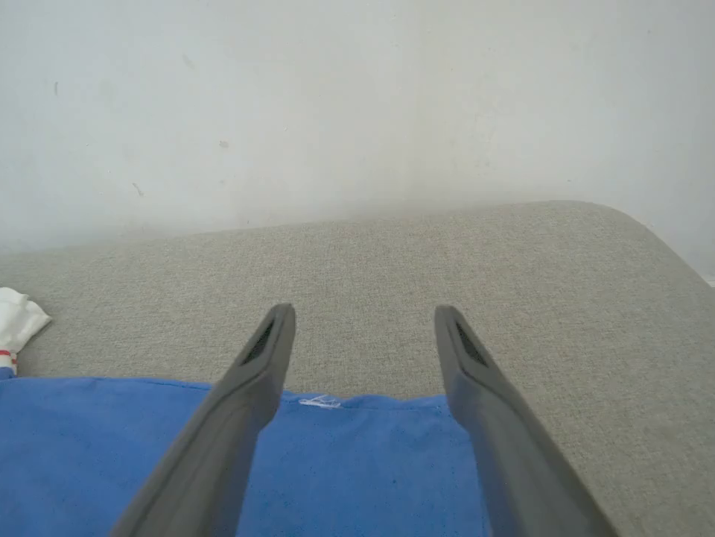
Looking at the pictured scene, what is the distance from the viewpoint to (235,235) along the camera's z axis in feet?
1.24

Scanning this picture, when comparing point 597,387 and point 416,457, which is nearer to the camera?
point 416,457

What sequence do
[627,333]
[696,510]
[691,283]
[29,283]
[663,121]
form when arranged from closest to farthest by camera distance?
[696,510] < [627,333] < [691,283] < [29,283] < [663,121]

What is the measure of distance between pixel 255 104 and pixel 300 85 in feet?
0.18

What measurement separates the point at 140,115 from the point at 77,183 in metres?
0.14

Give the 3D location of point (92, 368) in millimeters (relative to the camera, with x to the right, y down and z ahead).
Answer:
(-178, 67, 246)

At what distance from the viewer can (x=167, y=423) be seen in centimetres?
21.3

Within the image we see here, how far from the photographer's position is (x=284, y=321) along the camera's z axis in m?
0.10

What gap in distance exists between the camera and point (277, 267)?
320mm

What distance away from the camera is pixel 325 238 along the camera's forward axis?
35.7cm

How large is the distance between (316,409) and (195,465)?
0.530 feet

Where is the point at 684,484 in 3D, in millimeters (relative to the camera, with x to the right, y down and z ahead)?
(170, 113, 181)

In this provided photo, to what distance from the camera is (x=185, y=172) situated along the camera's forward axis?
1.485 feet

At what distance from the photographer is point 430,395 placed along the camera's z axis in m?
0.22

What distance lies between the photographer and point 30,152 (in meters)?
0.42

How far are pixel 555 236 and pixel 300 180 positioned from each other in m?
0.30

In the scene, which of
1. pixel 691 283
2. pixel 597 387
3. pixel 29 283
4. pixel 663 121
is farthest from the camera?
pixel 663 121

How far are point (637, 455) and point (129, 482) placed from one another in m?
0.27

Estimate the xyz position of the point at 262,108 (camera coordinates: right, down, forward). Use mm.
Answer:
(-105, -176, 402)

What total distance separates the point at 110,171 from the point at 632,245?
22.98 inches

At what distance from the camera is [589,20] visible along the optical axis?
35.2 centimetres

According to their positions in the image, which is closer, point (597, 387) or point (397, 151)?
point (597, 387)

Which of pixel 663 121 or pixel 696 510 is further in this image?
pixel 663 121
